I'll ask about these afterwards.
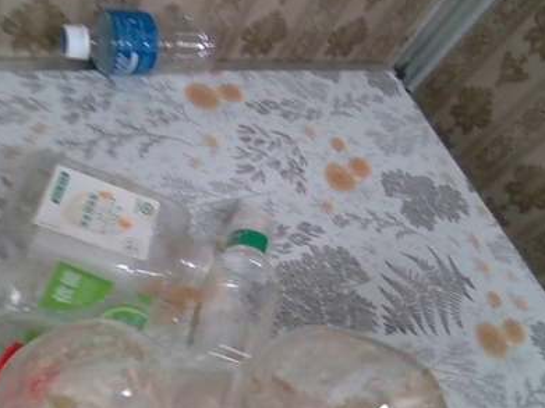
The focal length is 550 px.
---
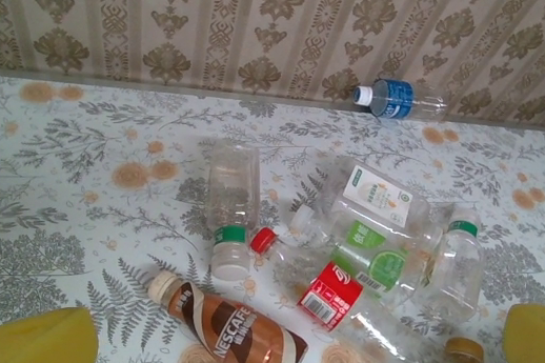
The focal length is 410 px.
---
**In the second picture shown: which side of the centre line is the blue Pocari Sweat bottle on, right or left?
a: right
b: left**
a

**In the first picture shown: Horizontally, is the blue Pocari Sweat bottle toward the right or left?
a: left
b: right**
a

